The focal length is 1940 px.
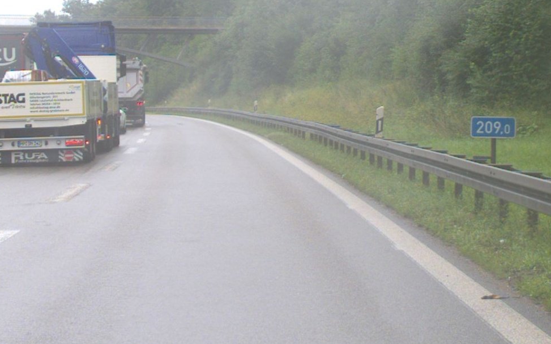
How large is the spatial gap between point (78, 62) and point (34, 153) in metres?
9.30

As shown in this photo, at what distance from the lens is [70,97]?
42.5 metres

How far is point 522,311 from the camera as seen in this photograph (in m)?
13.5

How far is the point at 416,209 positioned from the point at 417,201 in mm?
877

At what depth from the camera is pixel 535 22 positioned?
56609 mm

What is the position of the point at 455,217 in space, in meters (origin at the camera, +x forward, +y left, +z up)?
(23.07, -2.14, -0.54)

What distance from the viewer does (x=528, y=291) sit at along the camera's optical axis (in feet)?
48.6

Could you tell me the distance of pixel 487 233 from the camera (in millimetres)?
19253

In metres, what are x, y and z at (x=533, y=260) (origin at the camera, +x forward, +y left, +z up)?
(16.20, -2.15, -0.74)

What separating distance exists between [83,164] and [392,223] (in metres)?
20.4

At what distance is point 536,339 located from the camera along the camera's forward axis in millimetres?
12065

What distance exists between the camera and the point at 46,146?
42.5 meters

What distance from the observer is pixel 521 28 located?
56.4m

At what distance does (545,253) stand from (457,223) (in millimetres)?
5022

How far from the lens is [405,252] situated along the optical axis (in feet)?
61.9

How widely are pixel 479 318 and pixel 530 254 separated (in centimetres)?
446

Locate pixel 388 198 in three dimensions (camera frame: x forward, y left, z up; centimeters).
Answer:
(2783, -161, -38)
